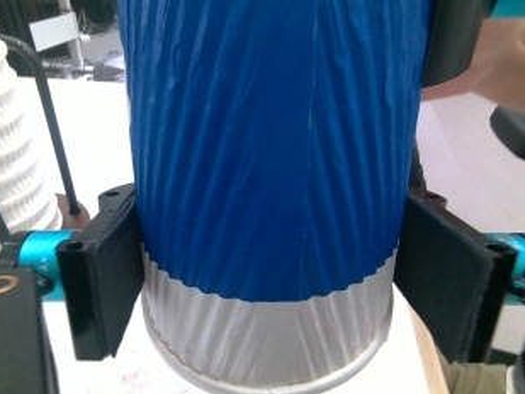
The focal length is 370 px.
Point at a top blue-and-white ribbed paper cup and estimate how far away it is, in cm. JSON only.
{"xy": [274, 84], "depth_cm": 5.8}
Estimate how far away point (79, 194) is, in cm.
31.0
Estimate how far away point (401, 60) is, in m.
0.063
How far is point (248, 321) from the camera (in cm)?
7.3
